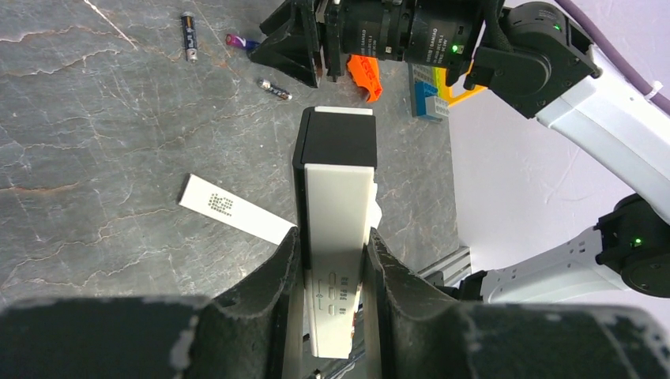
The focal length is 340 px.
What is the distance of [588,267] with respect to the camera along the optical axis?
38.1 centimetres

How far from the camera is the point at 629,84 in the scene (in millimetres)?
267

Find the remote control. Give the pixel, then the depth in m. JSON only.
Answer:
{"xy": [340, 197], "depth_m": 0.100}

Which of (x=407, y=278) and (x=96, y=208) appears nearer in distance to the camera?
(x=407, y=278)

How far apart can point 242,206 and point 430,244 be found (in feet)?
1.52

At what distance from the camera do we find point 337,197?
0.10 meters

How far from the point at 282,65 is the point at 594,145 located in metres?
0.29

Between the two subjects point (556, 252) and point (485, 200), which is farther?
point (485, 200)

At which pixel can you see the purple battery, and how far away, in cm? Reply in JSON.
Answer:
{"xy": [242, 41], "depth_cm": 34.4}

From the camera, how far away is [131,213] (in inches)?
10.13

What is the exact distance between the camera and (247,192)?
34.4cm

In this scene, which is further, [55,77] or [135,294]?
[135,294]

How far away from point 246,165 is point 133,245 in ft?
0.42

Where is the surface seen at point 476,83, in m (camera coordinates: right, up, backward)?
(0.110, 0.086, -0.272)

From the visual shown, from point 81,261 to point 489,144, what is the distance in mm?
807

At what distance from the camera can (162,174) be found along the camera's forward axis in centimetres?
27.8

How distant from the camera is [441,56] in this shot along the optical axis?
0.28 meters

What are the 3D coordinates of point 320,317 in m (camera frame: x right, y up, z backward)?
(-0.009, -0.058, -0.156)

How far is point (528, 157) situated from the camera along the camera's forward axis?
2.522ft
